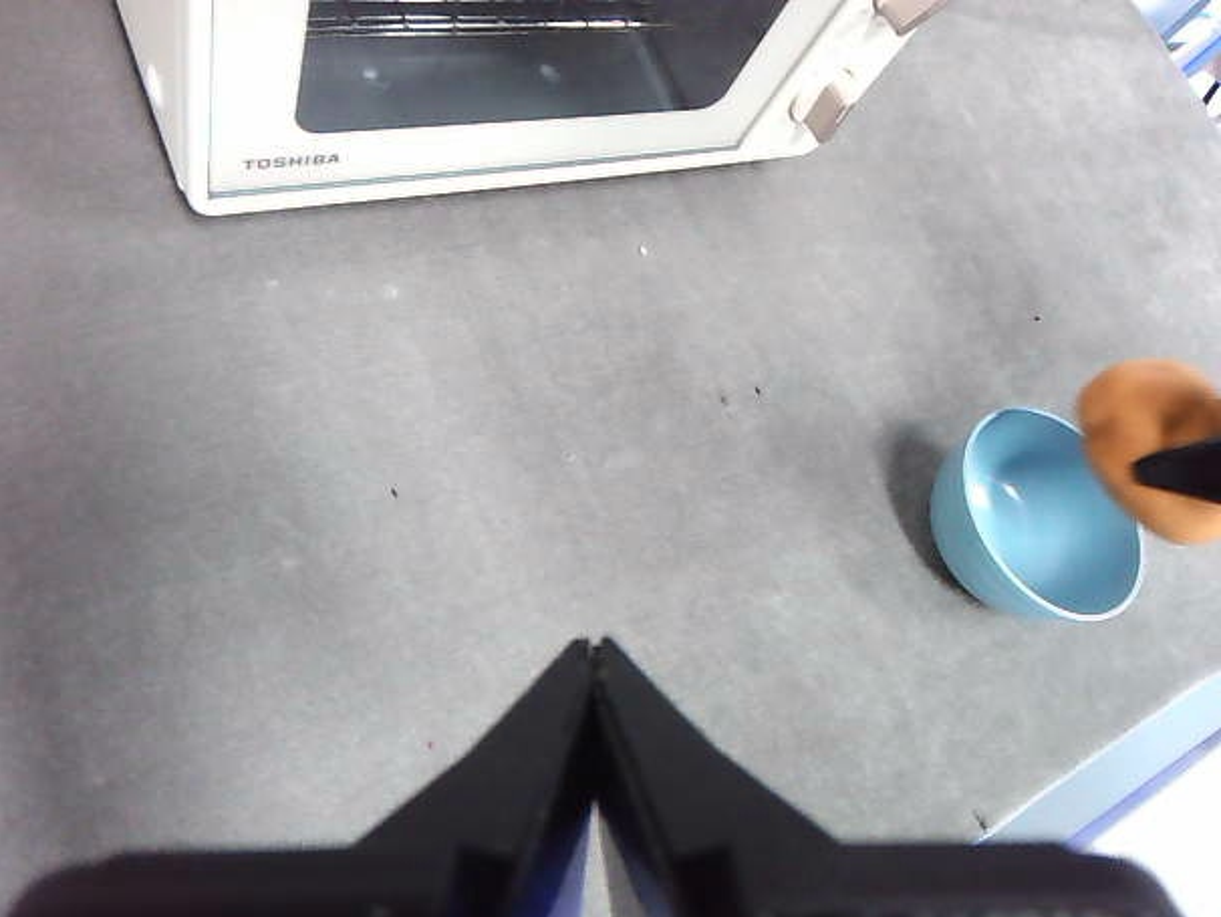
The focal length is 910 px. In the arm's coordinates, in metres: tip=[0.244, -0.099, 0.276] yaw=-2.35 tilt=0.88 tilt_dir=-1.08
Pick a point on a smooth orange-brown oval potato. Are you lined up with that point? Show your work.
Smooth orange-brown oval potato: pixel (1143, 408)
Going straight down, the gripper lands at: (358, 865)
Offset right in the image ~ 0.291 m
Offset up in the image ~ 0.175 m
Image right, in the arm's axes = (cos(yaw), sin(yaw)) = (cos(-2.35), sin(-2.35)) = (-0.703, -0.711)
Image up, in the arm's axes = (-sin(yaw), cos(yaw)) = (0.711, -0.703)
Move = offset right * image right + offset up * image up = 0.291 * (-0.703, -0.711) + 0.175 * (0.711, -0.703) = (-0.080, -0.330) m
Target = tip + move = (0.244, -0.099) + (-0.080, -0.330) = (0.164, -0.429) m
Distance to move = sqrt((-0.080)**2 + (-0.330)**2) = 0.340 m
Lined up (within 0.02 m)? 0.340 >= 0.02, so no
